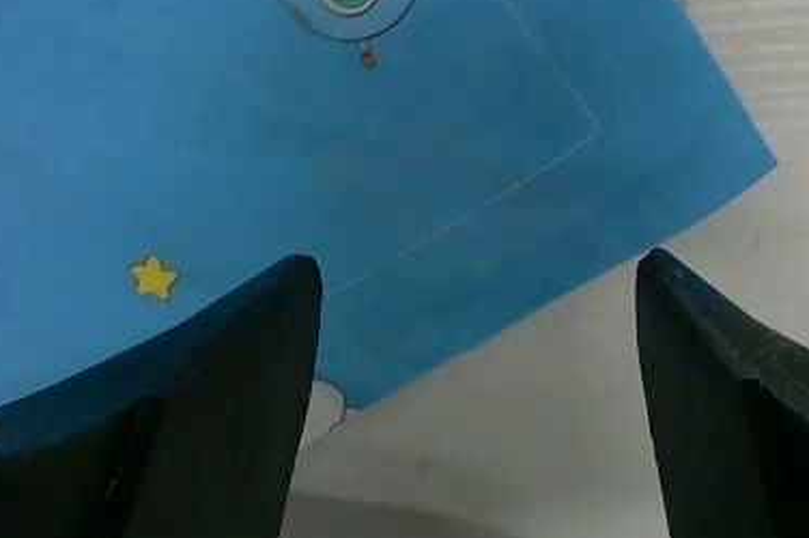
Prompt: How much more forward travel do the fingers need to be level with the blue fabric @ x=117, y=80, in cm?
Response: Estimated 5.5 cm.

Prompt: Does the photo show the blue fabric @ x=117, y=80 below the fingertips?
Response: No.

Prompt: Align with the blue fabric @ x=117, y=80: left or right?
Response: Left, that's it.

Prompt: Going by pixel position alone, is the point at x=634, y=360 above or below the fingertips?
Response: The point at x=634, y=360 appears below the fingertips in the photo.

